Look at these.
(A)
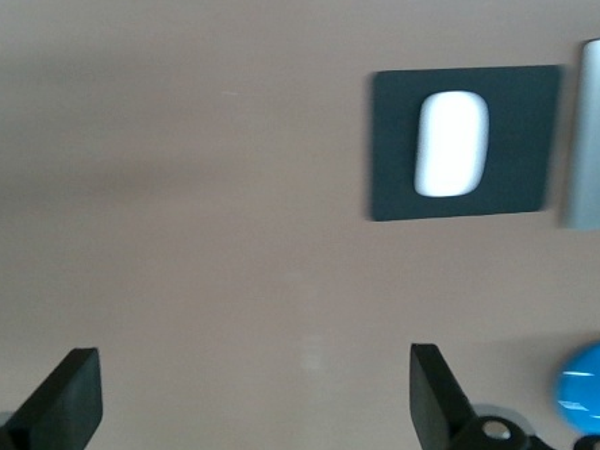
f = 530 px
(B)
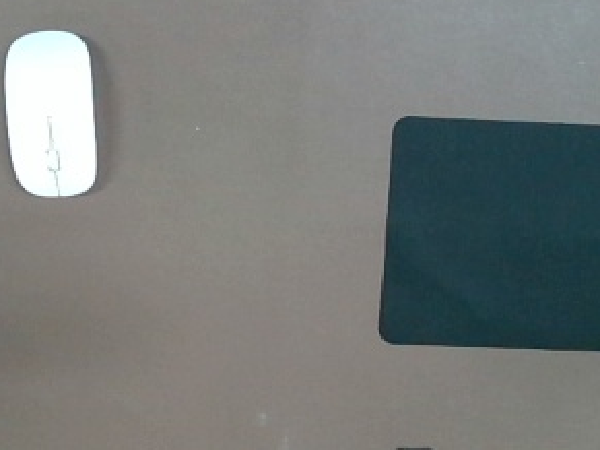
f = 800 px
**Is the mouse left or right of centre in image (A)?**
right

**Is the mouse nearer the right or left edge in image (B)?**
left

